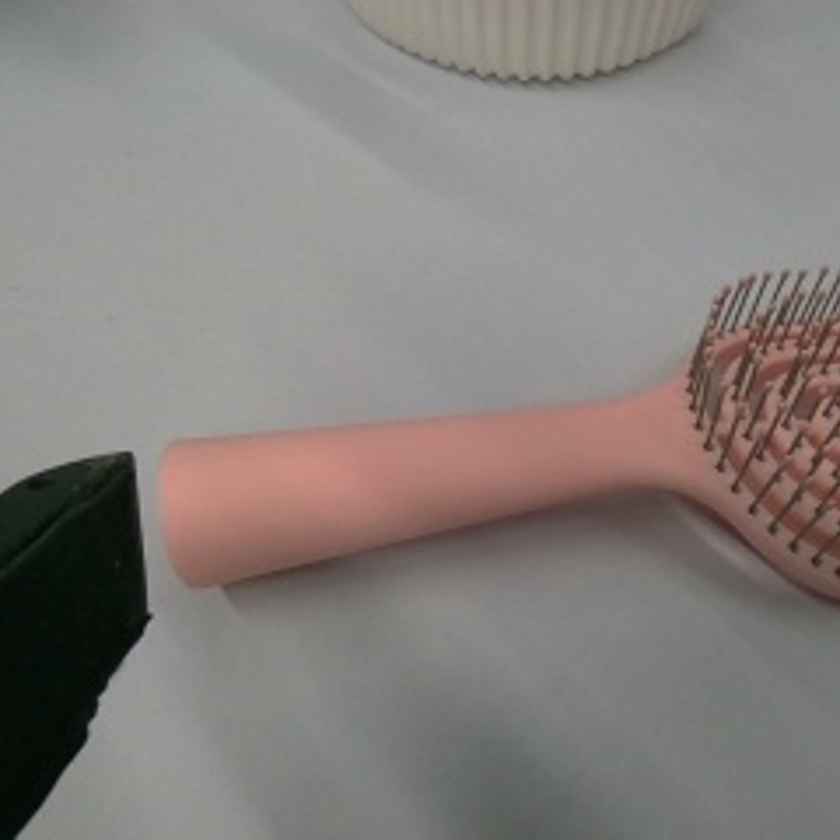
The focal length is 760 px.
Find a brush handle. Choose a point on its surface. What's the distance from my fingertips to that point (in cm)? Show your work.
Where the fingertips would meet: pixel (496, 464), depth ≈ 11.2 cm
Brush handle: pixel (285, 498), depth ≈ 14.5 cm
Forward = object depth - fingertip depth = 14.5 - 11.2 = 3.3 cm
Right of the fingertips ≈ -3.8 cm
Down from the fingertips ≈ 0.9 cm
Straight-line distance = sqrt(forward^2 + right^2 + down^2) = sqrt(3.3^2 + (-3.8)^2 + 0.9^2) = 5.1 cm
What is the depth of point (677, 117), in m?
0.24
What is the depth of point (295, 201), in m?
0.23
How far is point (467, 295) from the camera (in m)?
0.21
